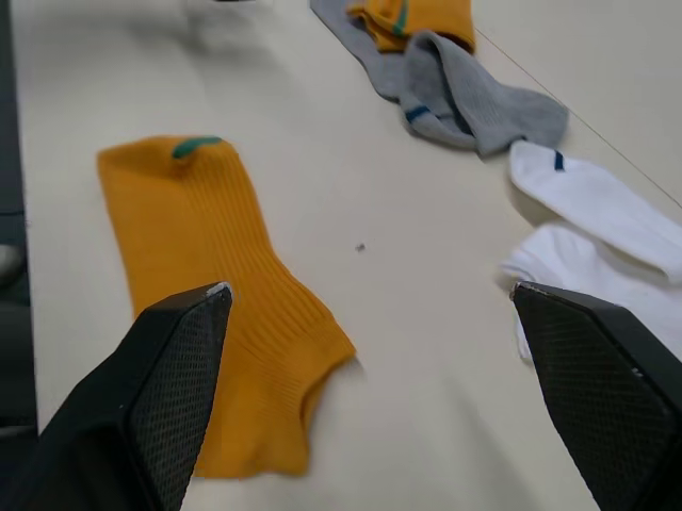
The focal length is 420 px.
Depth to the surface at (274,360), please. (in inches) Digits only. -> 7
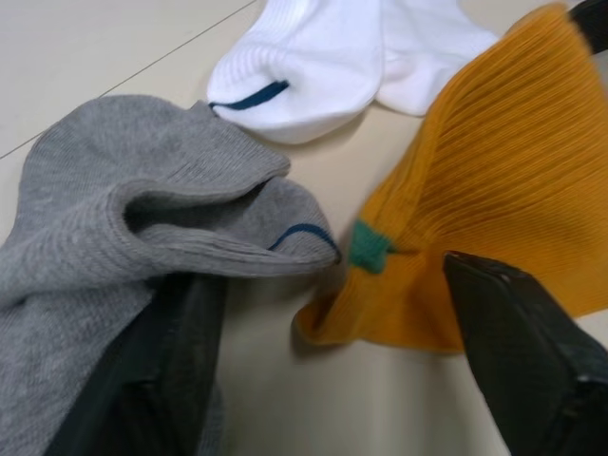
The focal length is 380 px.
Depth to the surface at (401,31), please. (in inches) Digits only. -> 8
